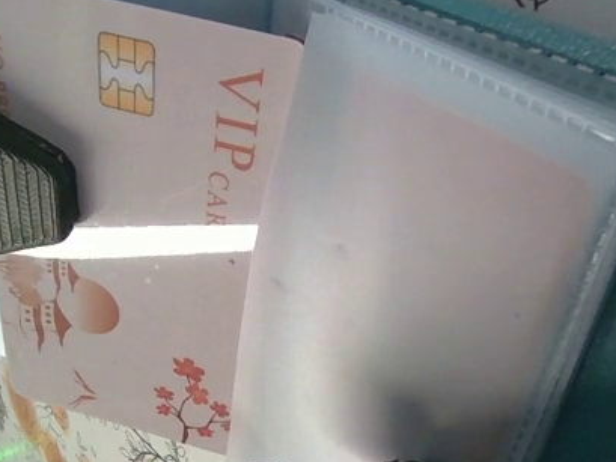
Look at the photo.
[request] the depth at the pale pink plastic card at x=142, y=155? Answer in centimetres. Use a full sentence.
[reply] The pale pink plastic card at x=142, y=155 lies at roughly 10.2 centimetres from the camera.
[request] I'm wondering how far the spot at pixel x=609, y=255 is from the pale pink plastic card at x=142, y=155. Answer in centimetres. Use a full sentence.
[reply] The real-world distance between the pale pink plastic card at x=142, y=155 and the spot at pixel x=609, y=255 is approximately 6.8 centimetres.
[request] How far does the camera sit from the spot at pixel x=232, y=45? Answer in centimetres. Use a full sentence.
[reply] The image puts the spot at pixel x=232, y=45 at a depth of 9.1 centimetres.
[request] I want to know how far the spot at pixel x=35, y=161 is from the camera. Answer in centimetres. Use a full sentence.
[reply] The camera is separated from the spot at pixel x=35, y=161 by 10.0 centimetres.
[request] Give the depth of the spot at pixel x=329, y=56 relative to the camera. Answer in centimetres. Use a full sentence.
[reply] The distance between the lens and the spot at pixel x=329, y=56 is 8.6 centimetres.
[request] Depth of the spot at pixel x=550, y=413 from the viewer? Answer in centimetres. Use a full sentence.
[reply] The image puts the spot at pixel x=550, y=413 at a depth of 7.6 centimetres.
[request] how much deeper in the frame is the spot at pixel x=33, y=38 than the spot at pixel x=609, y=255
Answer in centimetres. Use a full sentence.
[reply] The spot at pixel x=33, y=38 sits deeper in the scene than the spot at pixel x=609, y=255, by 3.1 centimetres.
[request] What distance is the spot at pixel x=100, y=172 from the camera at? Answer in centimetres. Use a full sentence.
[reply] By my estimate, the spot at pixel x=100, y=172 is 10.5 centimetres from the camera.
